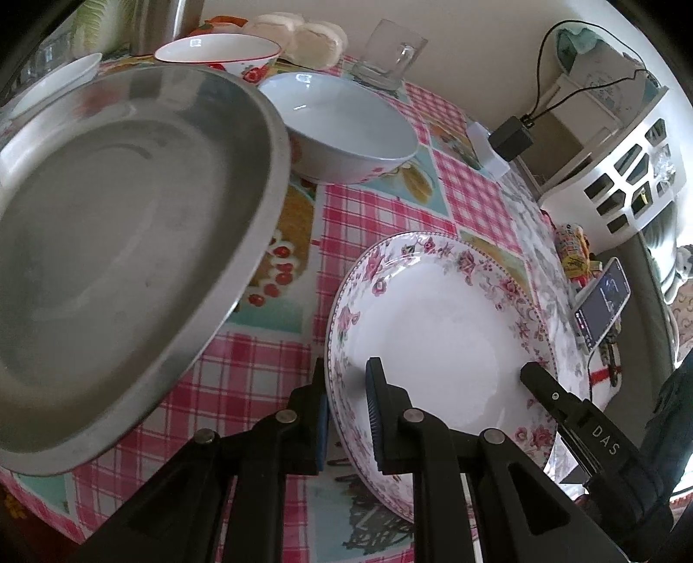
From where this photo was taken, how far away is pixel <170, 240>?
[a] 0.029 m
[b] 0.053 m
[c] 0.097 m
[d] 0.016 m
c
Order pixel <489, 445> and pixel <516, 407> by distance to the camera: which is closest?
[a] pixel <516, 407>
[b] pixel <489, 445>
b
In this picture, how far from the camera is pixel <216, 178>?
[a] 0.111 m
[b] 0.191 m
a
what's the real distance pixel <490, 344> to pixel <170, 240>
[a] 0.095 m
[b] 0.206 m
b
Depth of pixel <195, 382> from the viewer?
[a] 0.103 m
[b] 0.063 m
a
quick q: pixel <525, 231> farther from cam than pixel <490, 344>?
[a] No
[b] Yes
b
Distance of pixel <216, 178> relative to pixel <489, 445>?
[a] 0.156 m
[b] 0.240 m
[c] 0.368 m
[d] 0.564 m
a
